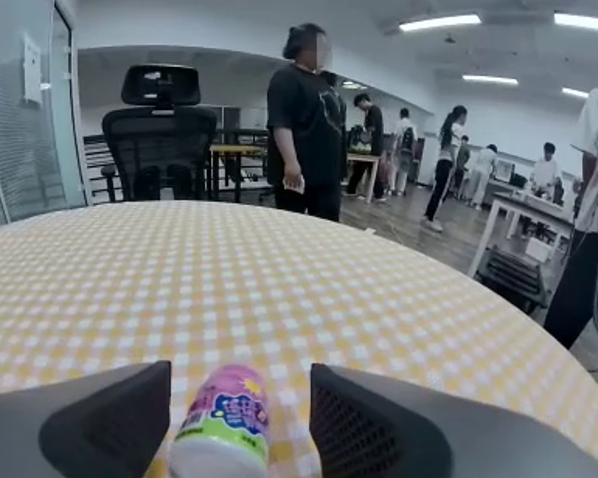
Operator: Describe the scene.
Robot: A gripper's two dark jaws are on either side of a small, colourful container on a round table with a checked cloth. Behind it is a large room with an office chair, desks and bright ceiling lights. Several people are standing around the room.
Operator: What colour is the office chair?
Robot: Black
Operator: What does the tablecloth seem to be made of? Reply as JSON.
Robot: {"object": "tablecloth", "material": "fabric"}
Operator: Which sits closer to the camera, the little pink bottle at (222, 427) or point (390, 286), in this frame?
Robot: The little pink bottle at (222, 427).
